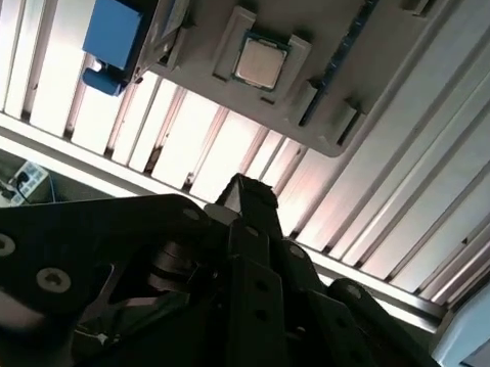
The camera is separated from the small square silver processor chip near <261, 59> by 31.3 cm.
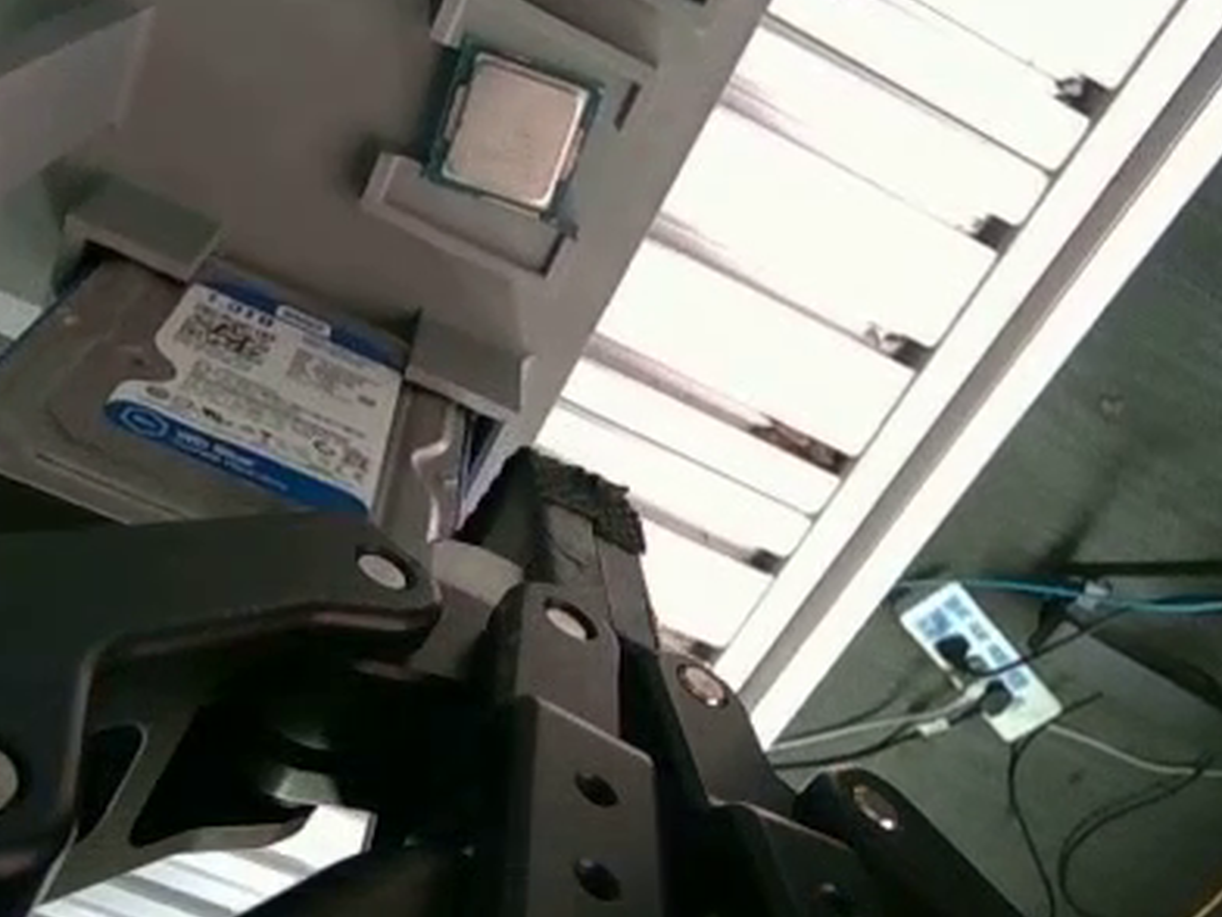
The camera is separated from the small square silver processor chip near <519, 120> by 31.6 cm.
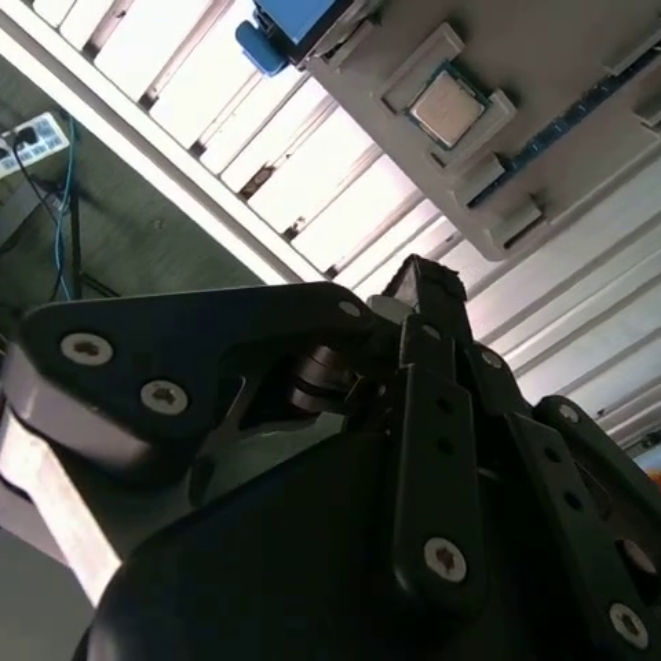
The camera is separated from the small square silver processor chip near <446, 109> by 31.4 cm.
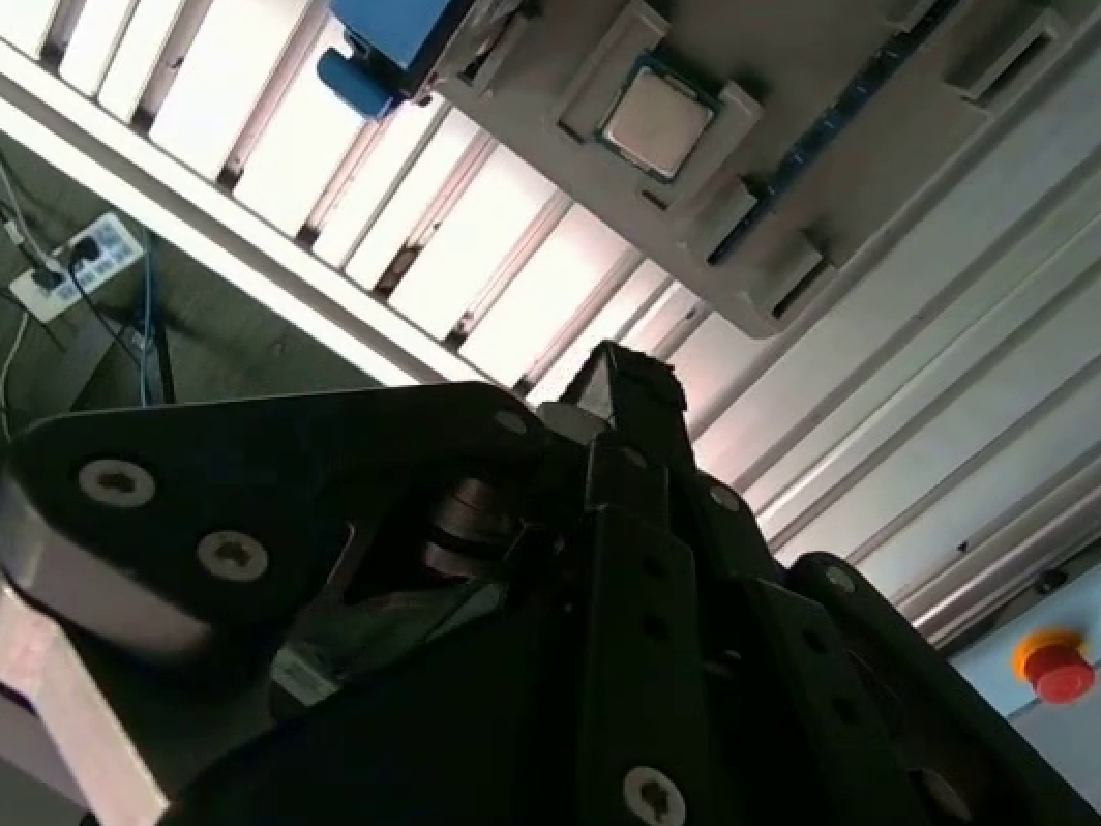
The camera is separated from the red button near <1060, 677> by 40.2 cm.
